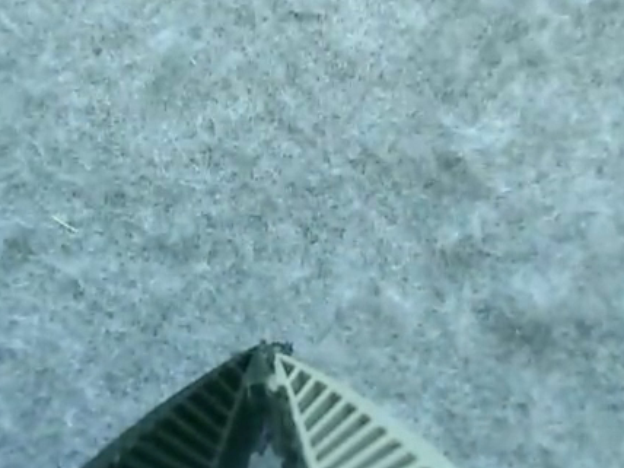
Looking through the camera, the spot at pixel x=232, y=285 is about 0.142 metres away.
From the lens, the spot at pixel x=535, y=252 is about 0.142 metres away.
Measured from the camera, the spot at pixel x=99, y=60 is 0.151 metres away.
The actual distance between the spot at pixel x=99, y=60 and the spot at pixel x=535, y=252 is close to 0.106 metres.
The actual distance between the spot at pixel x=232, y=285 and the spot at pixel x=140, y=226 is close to 0.024 metres.
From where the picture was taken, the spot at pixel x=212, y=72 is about 0.150 metres away.
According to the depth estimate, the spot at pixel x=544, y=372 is 0.137 metres from the camera.
